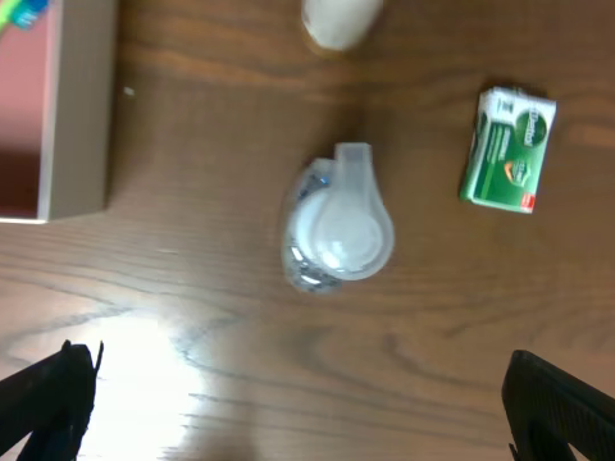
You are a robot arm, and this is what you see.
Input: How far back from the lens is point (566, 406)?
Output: 3.0 in
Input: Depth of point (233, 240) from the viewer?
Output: 13.0 in
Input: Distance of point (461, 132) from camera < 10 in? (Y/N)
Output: N
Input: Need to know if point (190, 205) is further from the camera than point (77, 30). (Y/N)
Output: Y
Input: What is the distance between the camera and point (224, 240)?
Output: 13.0 in
